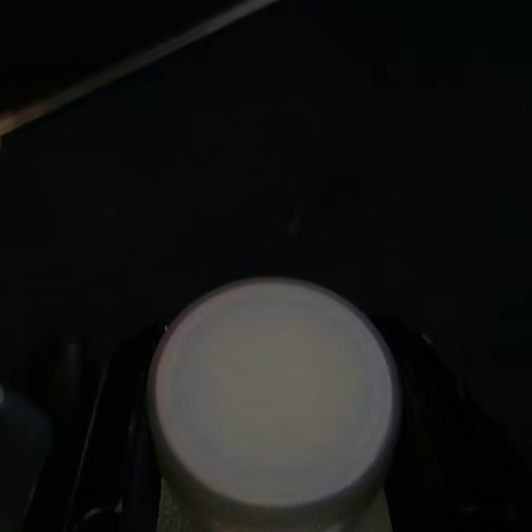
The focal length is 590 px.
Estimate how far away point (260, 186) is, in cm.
70.5
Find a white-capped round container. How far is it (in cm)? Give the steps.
Pixel: (274, 388)
Opposite edges: (149, 418), (398, 418)
Apparent size = 398 - 149 = 249 px
Actual size ≈ 3.1 cm
Distance = focal length * actual size / apparent size = 590 * 3.1 / 249 = 7.3 cm
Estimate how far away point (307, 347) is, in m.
0.079
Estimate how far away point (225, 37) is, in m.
0.730
